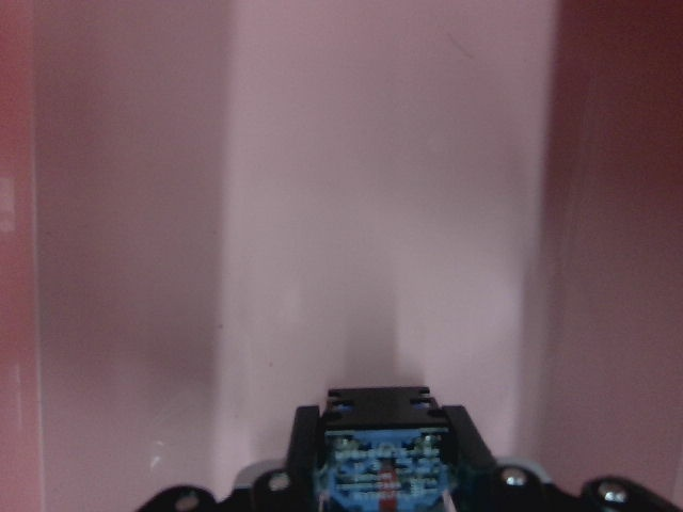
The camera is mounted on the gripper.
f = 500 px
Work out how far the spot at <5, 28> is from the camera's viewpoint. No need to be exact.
14 cm
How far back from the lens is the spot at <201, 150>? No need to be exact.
15 cm
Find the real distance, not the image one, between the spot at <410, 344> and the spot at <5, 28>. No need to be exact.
16 cm
